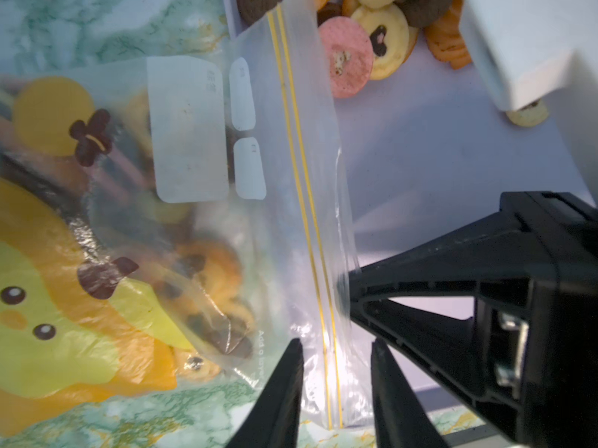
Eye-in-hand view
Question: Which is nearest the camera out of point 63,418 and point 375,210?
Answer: The closer one is point 375,210.

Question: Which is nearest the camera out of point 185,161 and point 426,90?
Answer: The closer one is point 185,161.

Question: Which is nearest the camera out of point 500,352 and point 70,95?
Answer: The closer one is point 500,352.

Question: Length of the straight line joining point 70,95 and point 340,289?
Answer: They're about 5.1 inches apart.

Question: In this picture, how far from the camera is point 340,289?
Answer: I'd estimate 4.3 inches.

